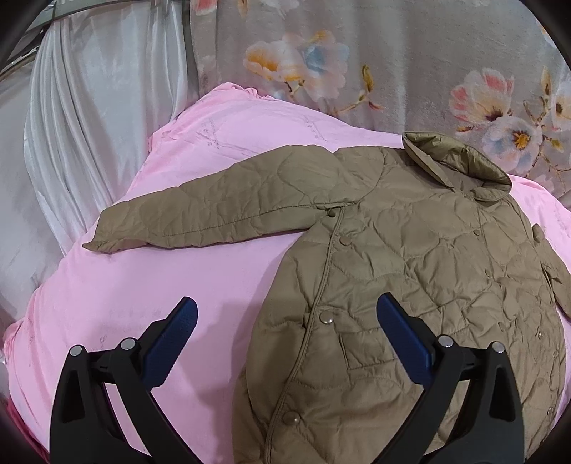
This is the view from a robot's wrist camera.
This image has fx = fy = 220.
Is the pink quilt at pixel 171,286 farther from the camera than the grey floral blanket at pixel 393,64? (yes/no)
No

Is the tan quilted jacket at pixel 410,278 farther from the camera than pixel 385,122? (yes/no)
No

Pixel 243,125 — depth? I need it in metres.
Estimated at 0.41 metres.

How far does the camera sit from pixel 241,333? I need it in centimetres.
Its depth is about 20 centimetres.

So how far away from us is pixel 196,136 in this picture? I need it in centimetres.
Close to 40 centimetres.

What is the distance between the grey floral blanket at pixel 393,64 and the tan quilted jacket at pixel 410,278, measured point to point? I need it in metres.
Estimated: 0.46 metres.

